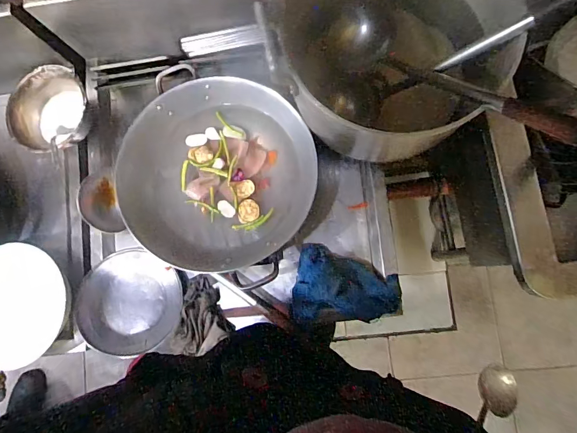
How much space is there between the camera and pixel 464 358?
140.4cm

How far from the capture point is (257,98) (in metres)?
0.729

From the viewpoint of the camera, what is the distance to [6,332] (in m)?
0.719

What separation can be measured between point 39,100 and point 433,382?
4.843 feet

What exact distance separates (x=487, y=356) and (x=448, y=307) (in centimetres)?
20.9

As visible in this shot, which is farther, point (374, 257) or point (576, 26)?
point (576, 26)

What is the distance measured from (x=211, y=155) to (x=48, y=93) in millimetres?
375

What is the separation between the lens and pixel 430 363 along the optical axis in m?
1.414

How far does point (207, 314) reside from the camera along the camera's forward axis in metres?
0.723

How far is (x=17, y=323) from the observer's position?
2.371ft

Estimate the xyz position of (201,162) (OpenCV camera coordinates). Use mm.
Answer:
(-172, -106, 750)

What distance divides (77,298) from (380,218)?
62.0cm

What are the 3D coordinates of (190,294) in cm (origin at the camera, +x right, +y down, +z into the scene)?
(-19.0, 15.2, 74.3)

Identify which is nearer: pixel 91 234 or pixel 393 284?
pixel 393 284

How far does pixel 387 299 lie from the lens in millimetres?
704

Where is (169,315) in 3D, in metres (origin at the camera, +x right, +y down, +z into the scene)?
(-0.230, 0.192, 0.739)

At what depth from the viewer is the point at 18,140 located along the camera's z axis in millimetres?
801

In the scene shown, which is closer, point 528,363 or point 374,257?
point 374,257

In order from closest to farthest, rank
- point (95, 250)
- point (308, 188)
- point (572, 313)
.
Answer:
point (308, 188) → point (95, 250) → point (572, 313)

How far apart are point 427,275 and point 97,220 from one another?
3.913 ft

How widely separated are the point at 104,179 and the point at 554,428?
159.8cm

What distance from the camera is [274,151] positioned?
0.764 metres

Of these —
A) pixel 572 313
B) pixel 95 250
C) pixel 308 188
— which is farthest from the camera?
pixel 572 313
